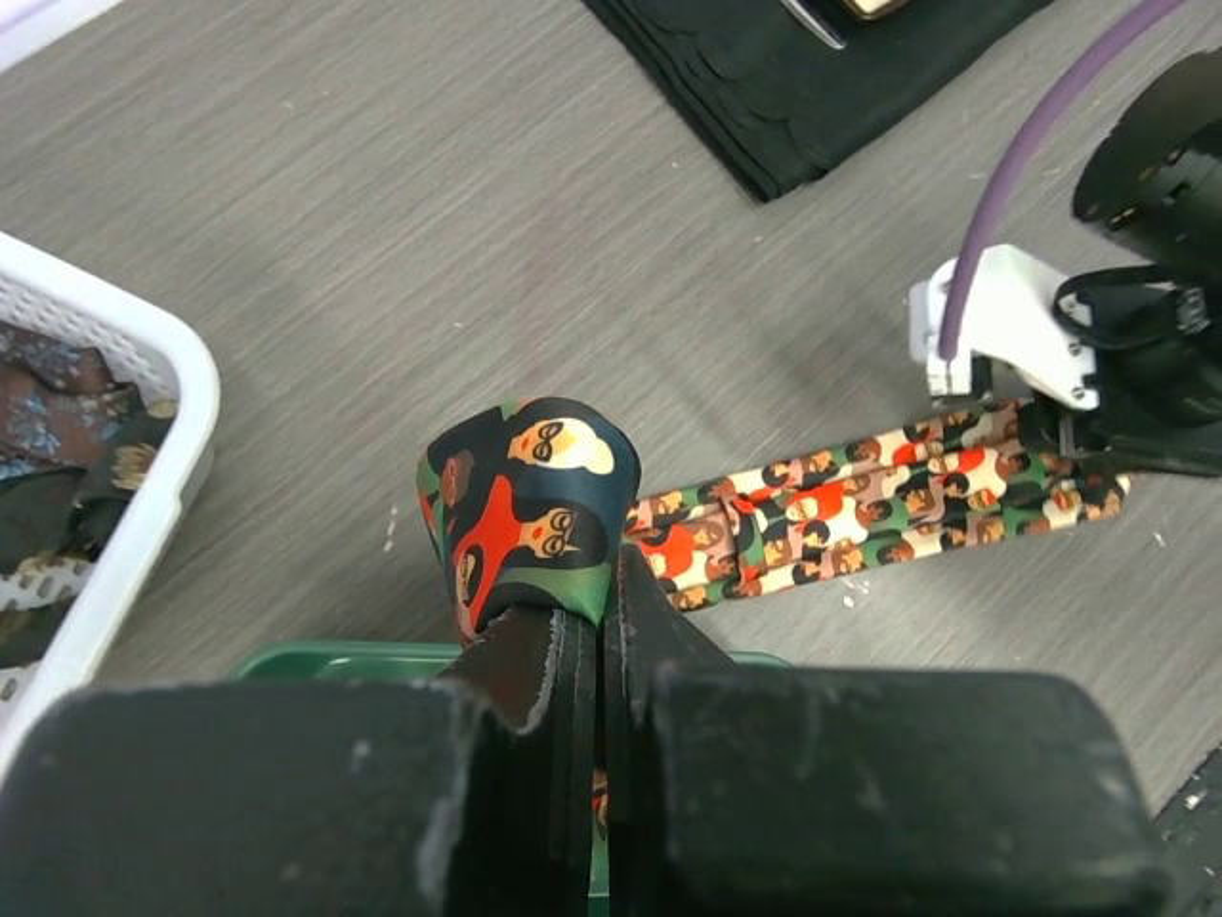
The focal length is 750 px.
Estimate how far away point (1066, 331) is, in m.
0.299
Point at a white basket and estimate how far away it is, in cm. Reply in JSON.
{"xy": [48, 297], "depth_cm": 28.8}
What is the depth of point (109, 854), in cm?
2.9
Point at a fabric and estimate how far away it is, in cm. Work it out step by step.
Pixel: (951, 482)
Edges: (862, 439), (889, 562)
Span in the image = √((889 − 862)² + (562 − 439)²) = 126 px
True span ≈ 6.7 cm
Depth = focal length × true span ÷ span in the image = 750 × 6.7 ÷ 126 = 39.9 cm
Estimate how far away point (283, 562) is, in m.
0.371
